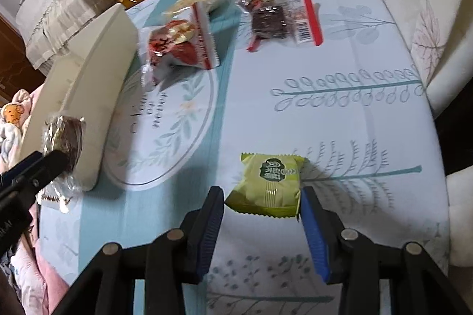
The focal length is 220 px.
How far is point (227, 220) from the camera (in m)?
0.179
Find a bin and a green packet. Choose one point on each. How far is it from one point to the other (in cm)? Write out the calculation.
Bin: pixel (88, 87), depth ≈ 23.2 cm
Green packet: pixel (268, 185), depth ≈ 12.4 cm
Difference across the image ≈ 25.5 cm
Depth difference = 23.2 − 12.4 = 10.8 cm
Total distance = √(difference across the image² + depth difference²) = √(25.5² + 10.8²) = 27.7 cm
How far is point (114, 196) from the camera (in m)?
0.225
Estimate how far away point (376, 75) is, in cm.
19.2
